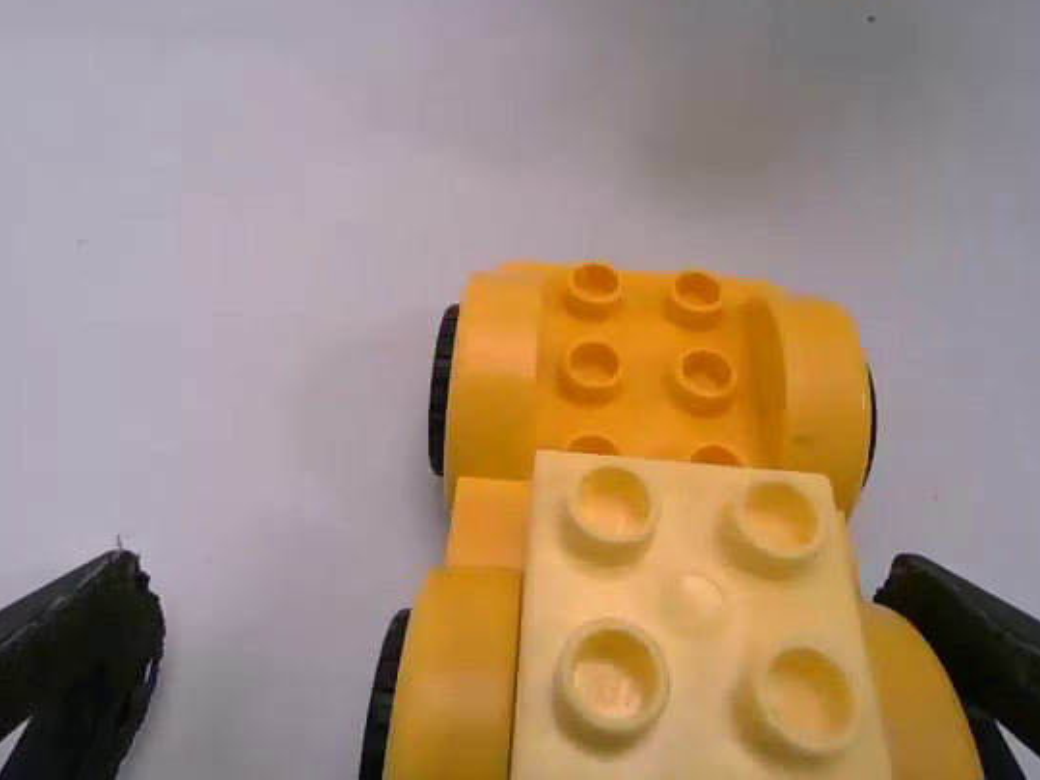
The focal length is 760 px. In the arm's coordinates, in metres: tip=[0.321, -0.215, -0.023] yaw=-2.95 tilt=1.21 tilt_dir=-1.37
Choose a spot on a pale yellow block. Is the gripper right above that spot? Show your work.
Pale yellow block: pixel (693, 607)
Where the gripper would land: (510, 597)
Error right in the picture ≈ 0.017 m
Error up in the picture ≈ -0.010 m
Picture right, in the arm's axes = (cos(yaw), sin(yaw)) = (cos(-2.95), sin(-2.95)) = (-0.982, -0.190)
Picture up, in the arm's axes = (-sin(yaw), cos(yaw)) = (0.190, -0.982)
Move = error right × picture right + error up × picture up = 0.017 × (-0.982, -0.190) + (-0.010) × (0.190, -0.982) = (-0.019, 0.007) m
Goal = tip + move = (0.321, -0.215) + (-0.019, 0.007) = (0.302, -0.208) m
Distance to move = √((-0.019)² + 0.007²) = 0.02025 m
Lined up (within 0.02 m)? 0.02025 ≥ 0.02, so no
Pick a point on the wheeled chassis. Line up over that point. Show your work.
Wheeled chassis: pixel (645, 365)
Where the gripper would land: (510, 597)
Error right in the picture ≈ 0.020 m
Error up in the picture ≈ 0.031 m
Picture right, in the arm's axes = (cos(yaw), sin(yaw)) = (cos(-2.95), sin(-2.95)) = (-0.982, -0.190)
Picture up, in the arm's axes = (-sin(yaw), cos(yaw)) = (0.190, -0.982)
Move = error right × picture right + error up × picture up = 0.020 × (-0.982, -0.190) + 0.031 × (0.190, -0.982) = (-0.014, -0.034) m
Goal = tip + move = (0.321, -0.215) + (-0.014, -0.034) = (0.307, -0.249) m
Distance to move = √((-0.014)² + (-0.034)²) = 0.037 m
Lined up already (within 0.02 m)? 0.037 ≥ 0.02, so no
